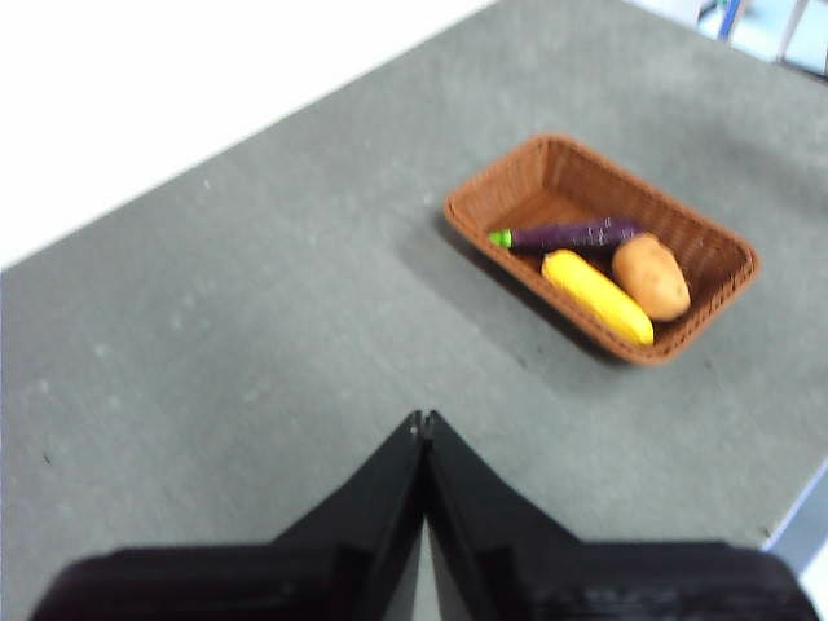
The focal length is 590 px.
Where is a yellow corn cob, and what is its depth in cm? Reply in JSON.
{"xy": [564, 268], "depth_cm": 60.9}
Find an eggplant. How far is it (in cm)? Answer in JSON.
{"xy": [602, 233], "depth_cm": 64.9}
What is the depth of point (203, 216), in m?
0.763
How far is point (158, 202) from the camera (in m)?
0.784
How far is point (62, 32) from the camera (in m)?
0.618
